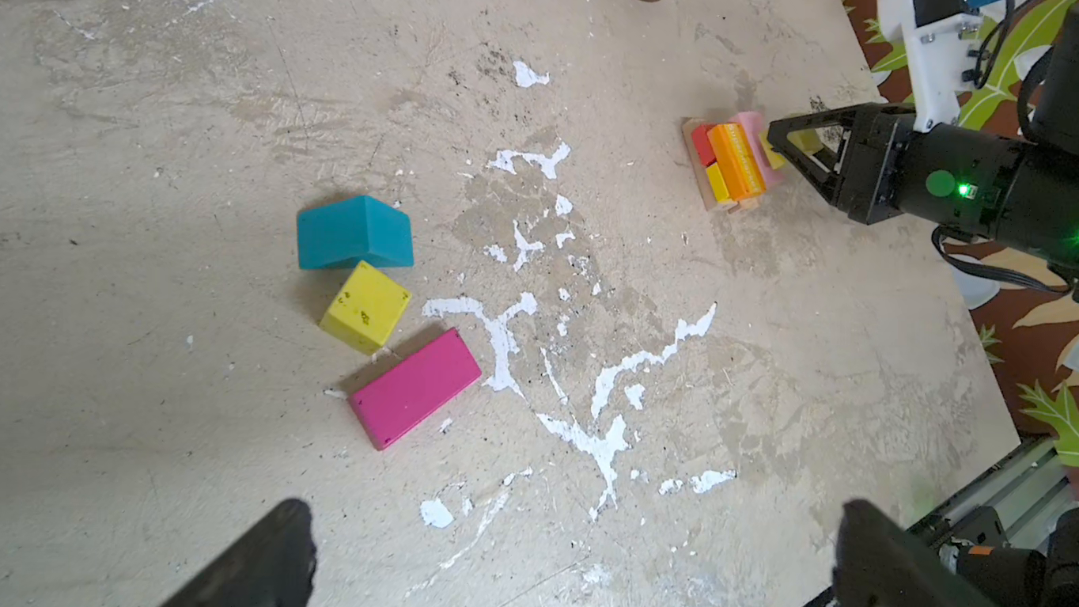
How wide is the yellow block seen at (364, 314), so I know how far to open the claw in centimeters? No need to be exact.
Answer:
3 cm
Does a 1 cm opening suffice to grasp the magenta slab seen at (432, 377) across its width?
A. Yes
B. No
Answer:
B. No
